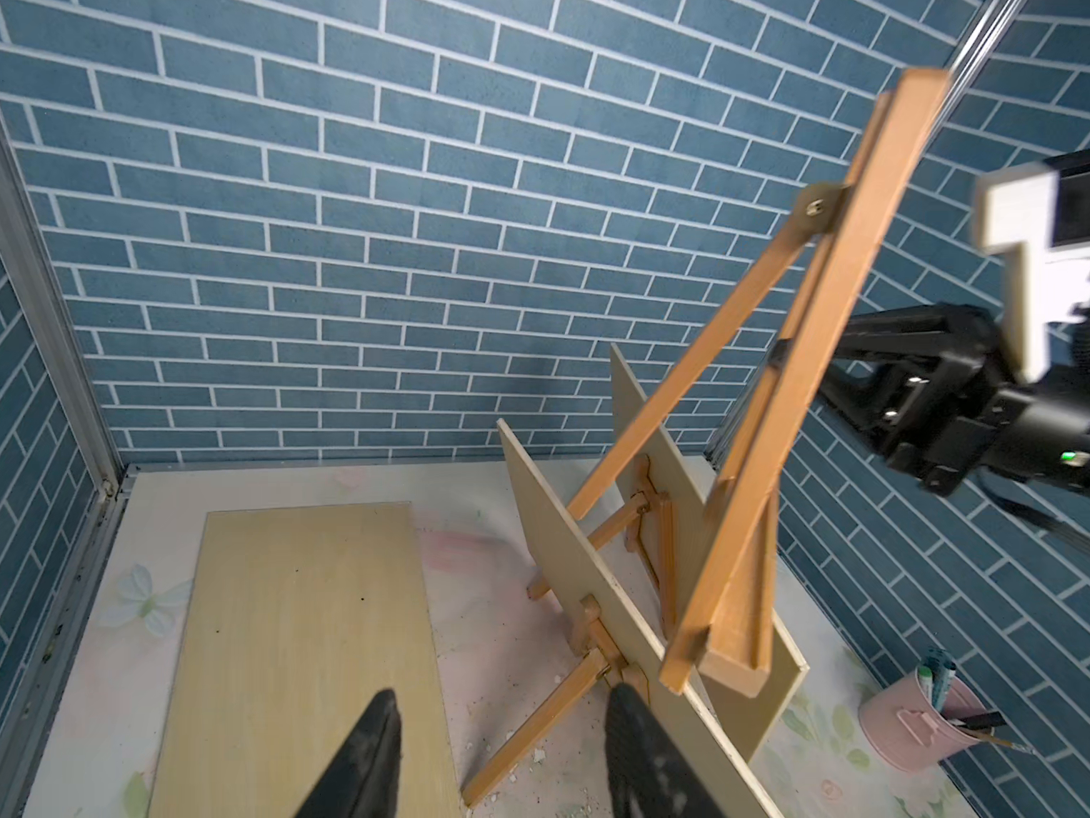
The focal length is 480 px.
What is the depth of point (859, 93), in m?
0.720
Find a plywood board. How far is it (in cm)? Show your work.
Location: (307, 623)
Endpoints: (178, 662), (435, 659)
Span in the image = sqrt((435 - 178)^2 + (662 - 659)^2) = 257 px
Actual span: about 30.2 cm
Distance = focal length * actual span / span in the image = 480 * 30.2 / 257 = 56.4 cm
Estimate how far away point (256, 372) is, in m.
0.738
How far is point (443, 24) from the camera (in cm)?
52.5
